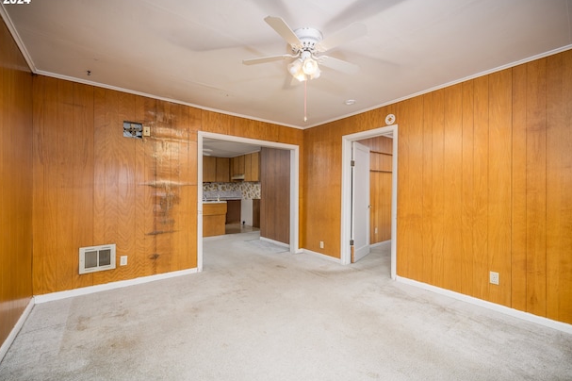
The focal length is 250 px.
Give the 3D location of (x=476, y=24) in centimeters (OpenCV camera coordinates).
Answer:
(147, -127, 192)

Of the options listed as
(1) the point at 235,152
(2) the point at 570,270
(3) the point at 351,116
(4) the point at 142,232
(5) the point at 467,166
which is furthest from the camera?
(1) the point at 235,152

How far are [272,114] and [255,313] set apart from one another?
307 centimetres

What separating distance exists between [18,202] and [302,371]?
9.43ft

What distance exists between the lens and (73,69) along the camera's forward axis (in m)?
2.76

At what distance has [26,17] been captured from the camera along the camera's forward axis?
1.92m

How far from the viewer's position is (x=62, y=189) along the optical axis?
2.94m

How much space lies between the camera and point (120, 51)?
2.38 m

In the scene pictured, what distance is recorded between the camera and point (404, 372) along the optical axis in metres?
1.73

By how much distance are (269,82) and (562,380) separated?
3.53 metres

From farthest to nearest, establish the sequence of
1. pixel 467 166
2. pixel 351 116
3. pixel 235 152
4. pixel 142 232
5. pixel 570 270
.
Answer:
1. pixel 235 152
2. pixel 351 116
3. pixel 142 232
4. pixel 467 166
5. pixel 570 270

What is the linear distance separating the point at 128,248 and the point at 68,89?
80.0 inches

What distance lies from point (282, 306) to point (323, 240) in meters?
2.13

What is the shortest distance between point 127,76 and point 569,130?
176 inches

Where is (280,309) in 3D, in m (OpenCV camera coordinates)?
(-0.06, 1.26, 2.65)

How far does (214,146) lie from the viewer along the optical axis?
6.67 meters

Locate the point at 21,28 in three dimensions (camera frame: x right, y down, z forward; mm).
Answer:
(-2135, -1303, 2063)

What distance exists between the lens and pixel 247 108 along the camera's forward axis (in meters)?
3.98

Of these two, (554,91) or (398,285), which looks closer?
(554,91)

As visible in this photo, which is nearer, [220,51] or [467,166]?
[220,51]

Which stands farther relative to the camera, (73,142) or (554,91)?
(73,142)

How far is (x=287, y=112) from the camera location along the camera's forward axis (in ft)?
13.6

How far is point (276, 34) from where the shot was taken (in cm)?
208
